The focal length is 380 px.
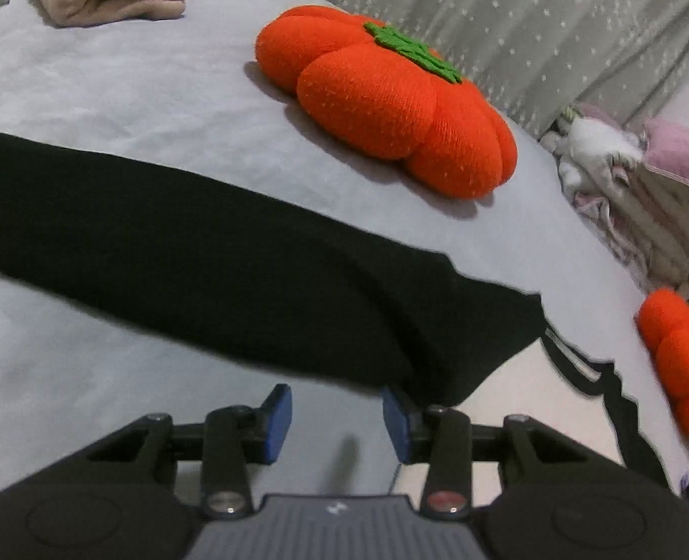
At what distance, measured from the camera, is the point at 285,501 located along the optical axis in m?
0.058

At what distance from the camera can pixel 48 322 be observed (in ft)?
0.450

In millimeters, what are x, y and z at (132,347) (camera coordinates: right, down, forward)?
(-100, 31, 155)

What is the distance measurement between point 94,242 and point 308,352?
13.1 centimetres

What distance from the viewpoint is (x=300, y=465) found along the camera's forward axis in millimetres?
161

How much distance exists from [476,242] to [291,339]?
0.276 metres

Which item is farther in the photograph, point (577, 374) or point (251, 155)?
point (577, 374)

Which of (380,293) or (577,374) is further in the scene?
(577,374)

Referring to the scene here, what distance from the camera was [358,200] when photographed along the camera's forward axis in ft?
1.069

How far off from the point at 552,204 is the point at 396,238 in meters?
0.602

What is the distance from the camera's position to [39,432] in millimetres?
108

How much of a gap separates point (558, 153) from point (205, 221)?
5.629ft

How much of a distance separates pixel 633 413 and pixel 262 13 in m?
0.933

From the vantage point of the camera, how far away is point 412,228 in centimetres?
34.3

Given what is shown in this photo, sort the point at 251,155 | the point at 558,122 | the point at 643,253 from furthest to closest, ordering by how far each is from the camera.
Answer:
the point at 558,122 → the point at 643,253 → the point at 251,155

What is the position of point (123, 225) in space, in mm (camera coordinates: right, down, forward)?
(-123, -32, 184)

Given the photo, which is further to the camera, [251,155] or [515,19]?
[515,19]

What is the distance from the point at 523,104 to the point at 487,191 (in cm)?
205.1

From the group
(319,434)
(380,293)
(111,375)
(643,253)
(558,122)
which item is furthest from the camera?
(558,122)

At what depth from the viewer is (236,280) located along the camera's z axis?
19.7 centimetres

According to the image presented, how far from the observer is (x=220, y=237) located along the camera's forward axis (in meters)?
0.212

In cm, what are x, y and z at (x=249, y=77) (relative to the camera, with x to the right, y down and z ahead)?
(-11.0, -23.9, 38.8)

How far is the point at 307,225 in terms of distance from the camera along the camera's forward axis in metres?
0.262
